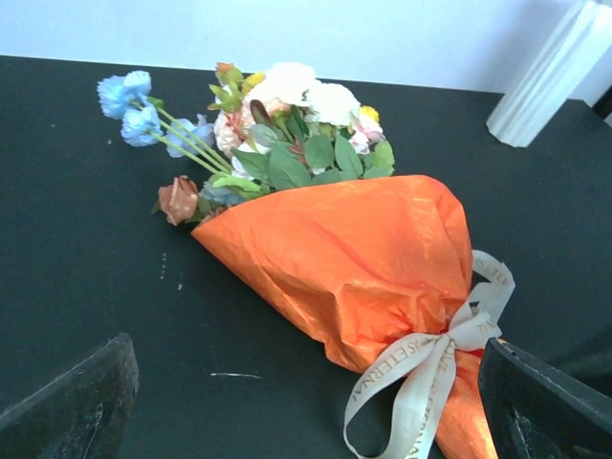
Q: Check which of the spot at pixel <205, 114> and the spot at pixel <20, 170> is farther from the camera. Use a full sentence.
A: Ranking the spot at pixel <205, 114> and the spot at pixel <20, 170> by depth, the farther comes out as the spot at pixel <205, 114>.
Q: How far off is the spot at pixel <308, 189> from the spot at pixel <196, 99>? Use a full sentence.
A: The spot at pixel <196, 99> and the spot at pixel <308, 189> are 31.4 centimeters apart.
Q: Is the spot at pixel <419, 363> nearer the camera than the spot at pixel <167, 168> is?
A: yes
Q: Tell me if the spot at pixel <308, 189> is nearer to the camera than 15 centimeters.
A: no
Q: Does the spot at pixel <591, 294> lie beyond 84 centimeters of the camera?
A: no
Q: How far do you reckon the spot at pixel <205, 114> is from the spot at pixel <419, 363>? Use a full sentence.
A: The distance from the spot at pixel <205, 114> to the spot at pixel <419, 363> is 43.0 centimeters.
